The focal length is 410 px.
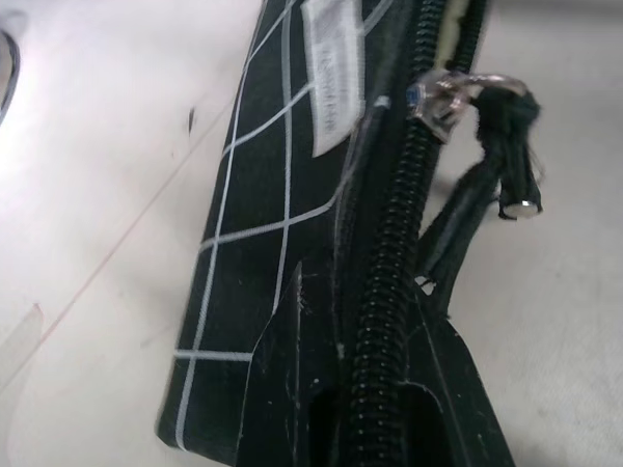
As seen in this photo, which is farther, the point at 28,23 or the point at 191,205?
the point at 28,23

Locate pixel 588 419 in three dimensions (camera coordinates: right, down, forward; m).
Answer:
(0.065, 0.044, 0.096)

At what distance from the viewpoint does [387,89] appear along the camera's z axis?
7.8cm

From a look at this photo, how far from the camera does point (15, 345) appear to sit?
0.185 meters

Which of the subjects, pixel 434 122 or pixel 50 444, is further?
pixel 50 444

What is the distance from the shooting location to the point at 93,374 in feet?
0.530

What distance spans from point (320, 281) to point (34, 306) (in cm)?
17.6

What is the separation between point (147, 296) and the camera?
0.166 m

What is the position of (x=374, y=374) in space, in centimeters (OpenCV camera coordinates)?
(0.9, 2.0, 5.9)

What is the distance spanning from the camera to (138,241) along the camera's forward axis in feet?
0.589

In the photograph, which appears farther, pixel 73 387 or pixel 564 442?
pixel 73 387

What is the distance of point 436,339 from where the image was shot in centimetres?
6.7

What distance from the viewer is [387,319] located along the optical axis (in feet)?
0.204

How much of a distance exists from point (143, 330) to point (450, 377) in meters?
0.132

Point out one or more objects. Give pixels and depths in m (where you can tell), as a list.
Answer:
- white label [333,65]: 0.115 m
- black zipper pull cord [483,173]

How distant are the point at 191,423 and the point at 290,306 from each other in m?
0.081

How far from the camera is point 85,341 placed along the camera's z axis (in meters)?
0.170

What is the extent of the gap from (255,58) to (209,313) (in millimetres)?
108
